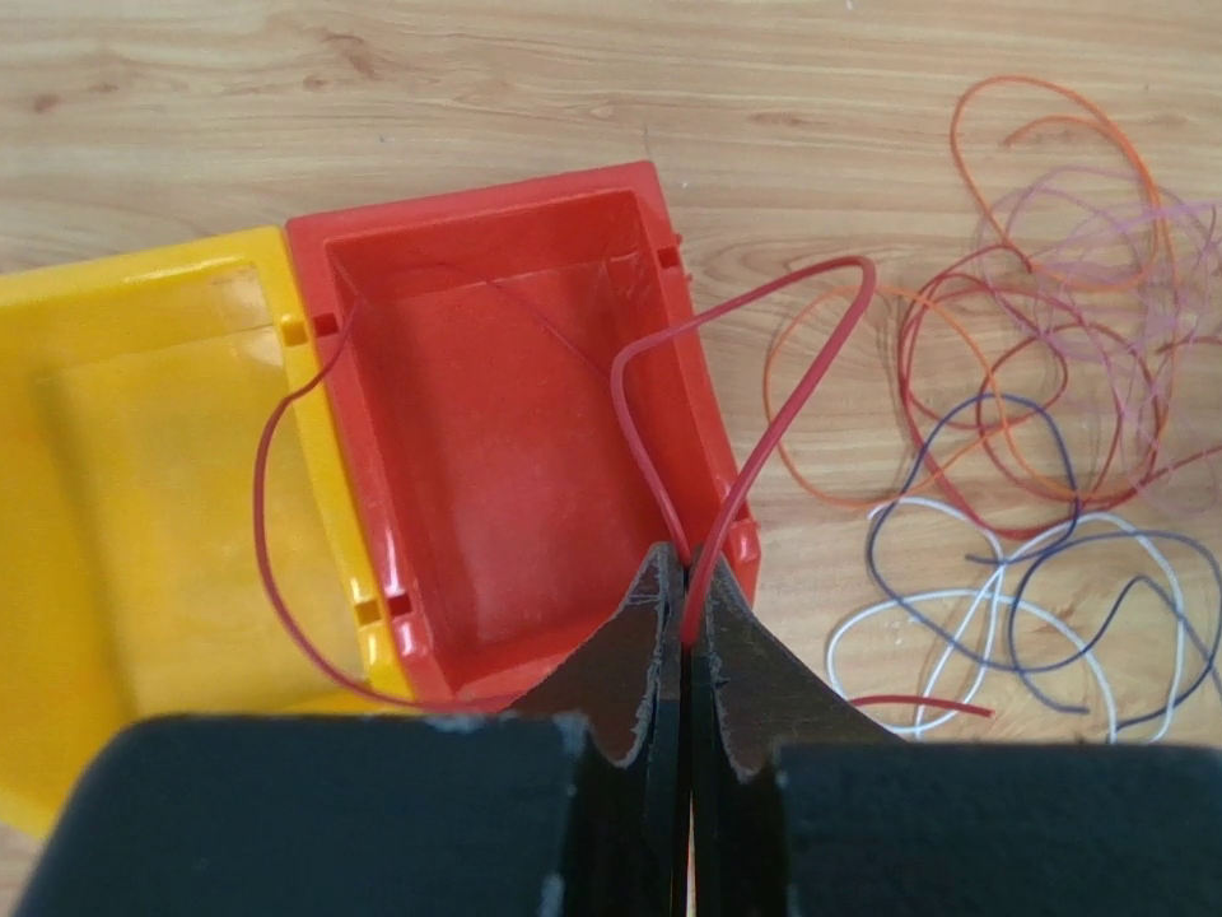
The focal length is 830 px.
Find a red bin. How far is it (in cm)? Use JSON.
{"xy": [497, 210], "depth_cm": 26.7}
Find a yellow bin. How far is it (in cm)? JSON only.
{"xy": [56, 306], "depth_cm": 24.3}
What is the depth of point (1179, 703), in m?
0.403
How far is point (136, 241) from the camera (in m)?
0.314
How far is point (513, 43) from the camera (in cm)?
35.1
